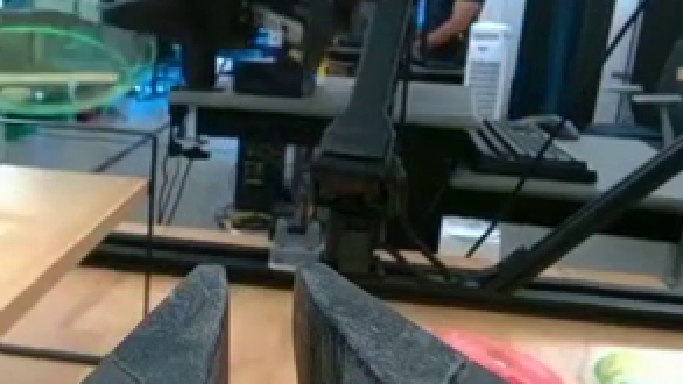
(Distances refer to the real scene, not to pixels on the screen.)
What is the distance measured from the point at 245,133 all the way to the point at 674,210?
59.1 centimetres

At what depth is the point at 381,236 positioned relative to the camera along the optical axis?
805mm

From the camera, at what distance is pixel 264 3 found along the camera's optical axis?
46.4 cm

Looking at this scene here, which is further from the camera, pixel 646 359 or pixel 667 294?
pixel 667 294

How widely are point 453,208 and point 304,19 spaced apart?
728mm

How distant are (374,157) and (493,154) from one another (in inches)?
17.28

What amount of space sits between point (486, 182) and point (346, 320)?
1051mm

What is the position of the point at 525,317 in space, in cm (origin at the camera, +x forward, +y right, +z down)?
(78.8, 17.4, 12.3)

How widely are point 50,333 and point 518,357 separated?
1.277 ft

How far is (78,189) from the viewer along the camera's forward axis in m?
0.481

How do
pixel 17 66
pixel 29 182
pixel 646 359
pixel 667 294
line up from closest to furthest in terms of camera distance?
pixel 17 66 → pixel 29 182 → pixel 646 359 → pixel 667 294

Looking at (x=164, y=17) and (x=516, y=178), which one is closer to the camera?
(x=164, y=17)

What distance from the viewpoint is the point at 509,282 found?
2.655ft

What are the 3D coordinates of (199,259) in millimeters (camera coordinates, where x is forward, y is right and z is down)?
(785, -151, 71)

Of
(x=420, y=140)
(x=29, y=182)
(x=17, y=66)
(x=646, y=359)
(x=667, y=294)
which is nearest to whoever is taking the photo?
(x=17, y=66)

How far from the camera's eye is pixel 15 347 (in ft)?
1.847

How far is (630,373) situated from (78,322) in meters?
0.462

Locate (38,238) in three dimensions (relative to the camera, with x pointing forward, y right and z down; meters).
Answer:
(0.374, -0.158, 0.025)

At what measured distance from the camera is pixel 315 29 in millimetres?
443

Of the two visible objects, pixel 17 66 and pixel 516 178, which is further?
pixel 516 178

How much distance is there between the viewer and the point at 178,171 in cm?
123.3

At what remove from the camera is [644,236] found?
3.718ft

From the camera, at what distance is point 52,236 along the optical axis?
377 mm
